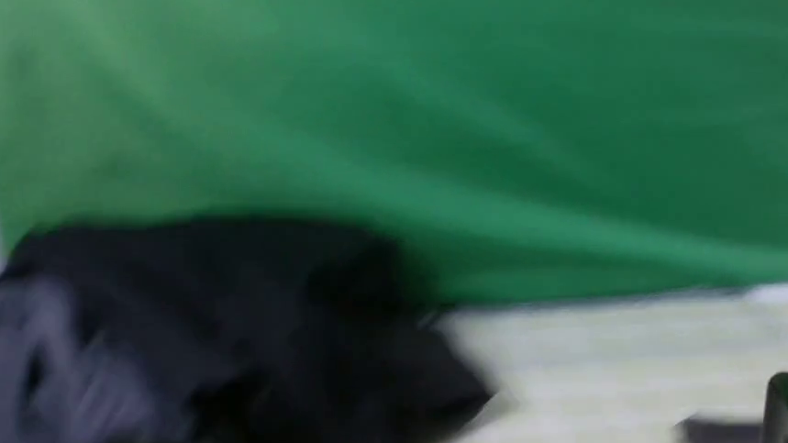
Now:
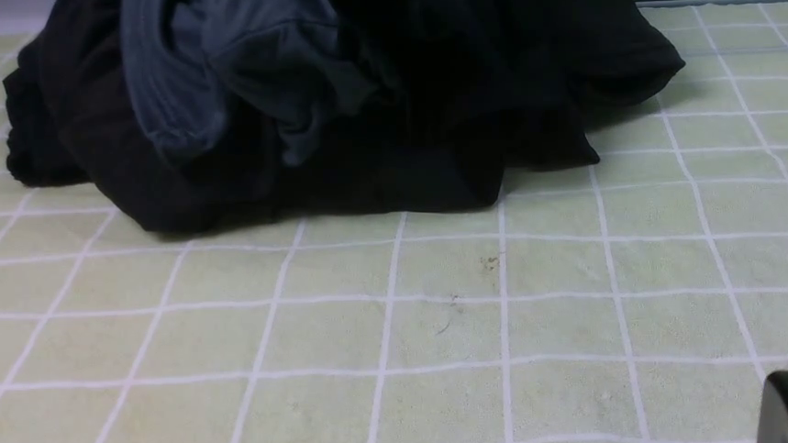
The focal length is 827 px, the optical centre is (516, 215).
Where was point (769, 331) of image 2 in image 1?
out of view
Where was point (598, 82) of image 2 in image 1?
[424, 414]
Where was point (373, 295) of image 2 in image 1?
out of view
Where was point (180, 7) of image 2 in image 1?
[35, 391]
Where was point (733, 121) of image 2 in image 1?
[541, 439]
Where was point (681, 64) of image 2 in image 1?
[494, 392]
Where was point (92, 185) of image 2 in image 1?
out of view
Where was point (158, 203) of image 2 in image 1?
out of view
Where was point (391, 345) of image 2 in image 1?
out of view
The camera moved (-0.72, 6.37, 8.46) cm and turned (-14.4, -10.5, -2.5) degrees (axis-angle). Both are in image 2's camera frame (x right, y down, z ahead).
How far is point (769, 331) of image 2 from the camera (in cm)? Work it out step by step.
Match in image 1: out of view, so can't triangulate
Depth ≈ 32.7 cm
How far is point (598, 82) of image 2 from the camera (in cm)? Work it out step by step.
Match in image 1: (424, 414)
Lens distortion: small
Without the rotation = (424, 414) rotated by (14.4, 10.5, 2.5) degrees = (573, 201)
Shift in y = 201 - 82 = 119 px
Pixels from centre = 201 - 215 = -14 px
Depth = (focal length * move down - pixels from centre * move ahead) / shift = (827 * 6.37 - (-14) * 8.46) / 119 = (5267.99 - (-118.44)) / 119 = 5386.43 / 119 = 45.3 cm
